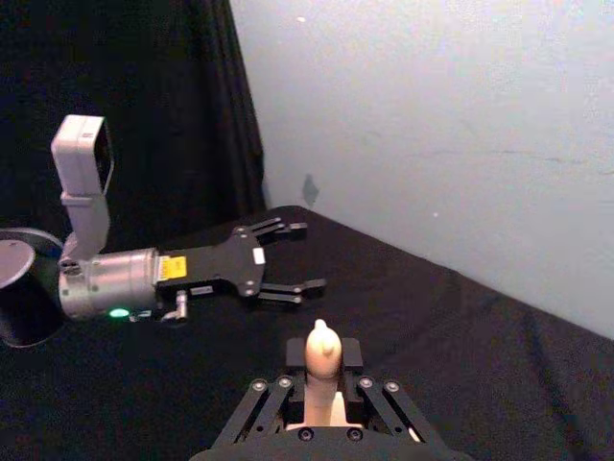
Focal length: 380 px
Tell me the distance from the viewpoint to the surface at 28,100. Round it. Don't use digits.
Seventy-three centimetres
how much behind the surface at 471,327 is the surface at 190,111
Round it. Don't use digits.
Forty-eight centimetres
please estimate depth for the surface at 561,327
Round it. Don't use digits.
Forty centimetres
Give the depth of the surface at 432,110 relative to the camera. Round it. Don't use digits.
Forty-nine centimetres
